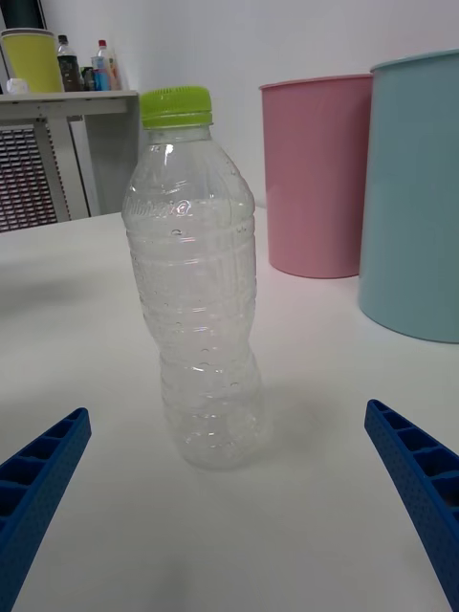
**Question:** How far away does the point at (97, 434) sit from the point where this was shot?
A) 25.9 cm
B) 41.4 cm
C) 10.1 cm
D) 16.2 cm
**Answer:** A

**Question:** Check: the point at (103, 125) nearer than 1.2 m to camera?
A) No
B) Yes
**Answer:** A

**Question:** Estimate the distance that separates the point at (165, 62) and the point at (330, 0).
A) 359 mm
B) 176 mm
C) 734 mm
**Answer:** C

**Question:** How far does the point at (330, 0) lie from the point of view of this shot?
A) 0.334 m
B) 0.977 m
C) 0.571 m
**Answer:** C

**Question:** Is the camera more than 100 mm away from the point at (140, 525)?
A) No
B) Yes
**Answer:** B

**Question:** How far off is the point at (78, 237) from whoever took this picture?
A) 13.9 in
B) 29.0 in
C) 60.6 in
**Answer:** B

